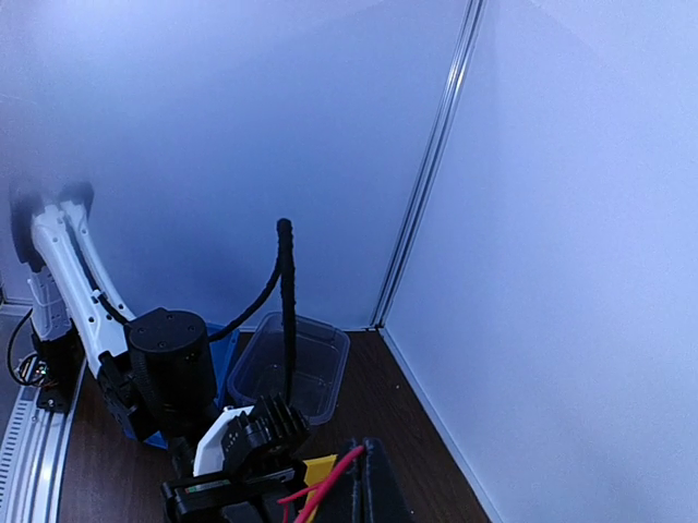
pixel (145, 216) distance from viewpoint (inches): 26.7
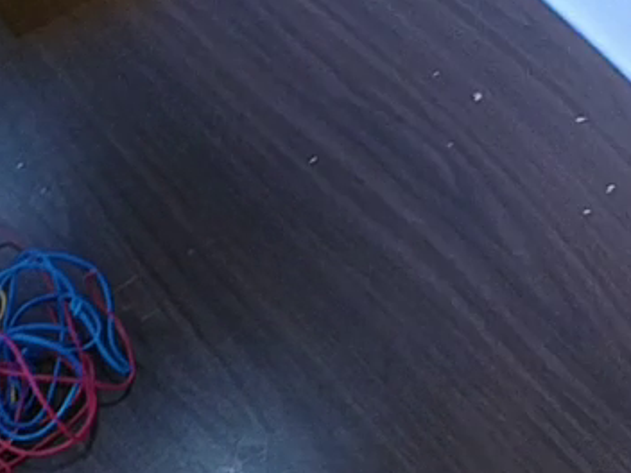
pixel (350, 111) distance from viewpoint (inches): 14.5
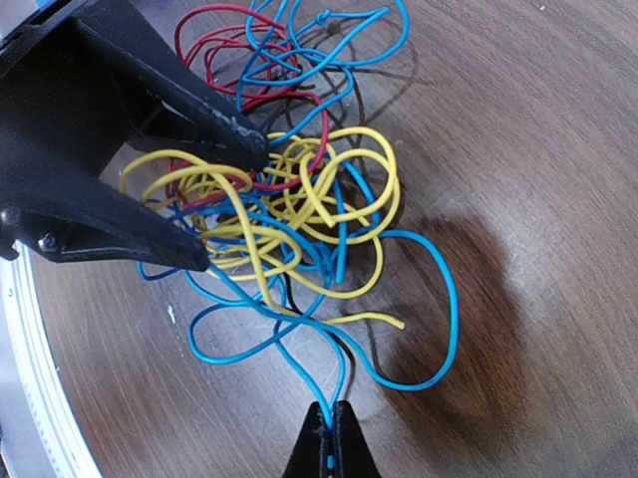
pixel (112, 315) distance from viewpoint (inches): 7.1
